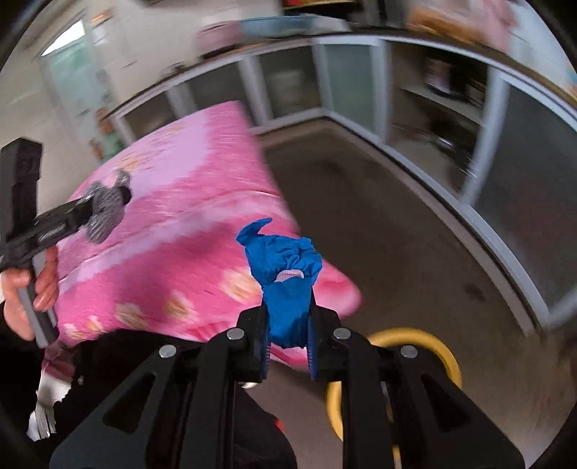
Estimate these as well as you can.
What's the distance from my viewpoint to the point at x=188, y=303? approx. 24.2 centimeters
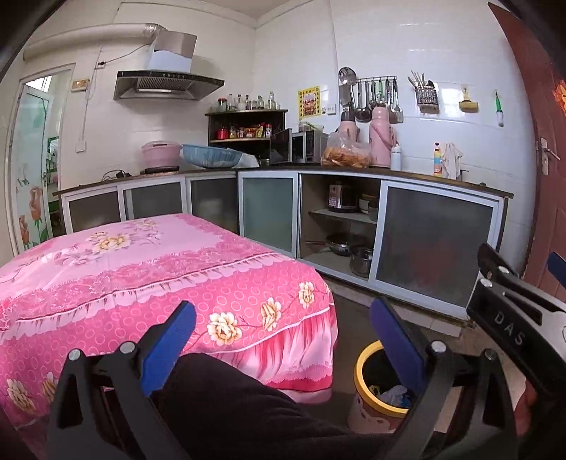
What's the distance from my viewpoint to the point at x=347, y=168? approx. 104.4 centimeters
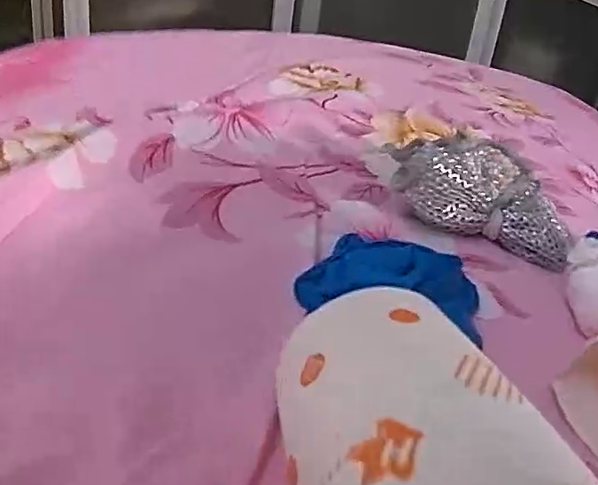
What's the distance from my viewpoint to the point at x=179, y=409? approx. 15.4 centimeters
